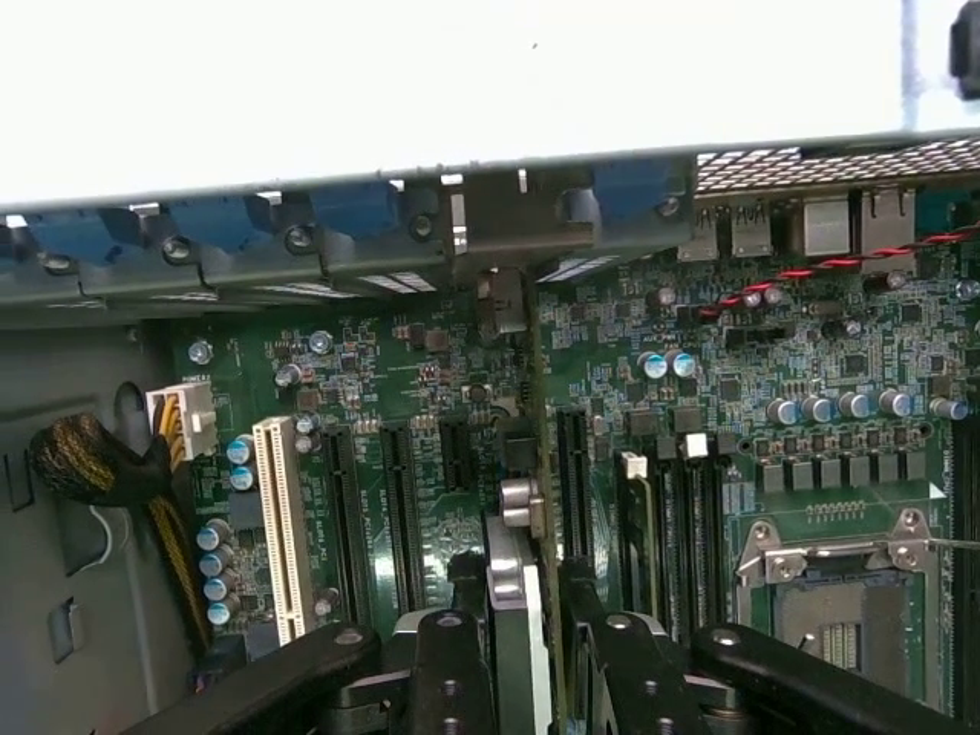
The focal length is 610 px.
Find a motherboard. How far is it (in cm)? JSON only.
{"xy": [746, 460], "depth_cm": 21.6}
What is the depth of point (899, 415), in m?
0.216
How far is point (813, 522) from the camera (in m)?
0.219
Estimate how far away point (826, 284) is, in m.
0.211
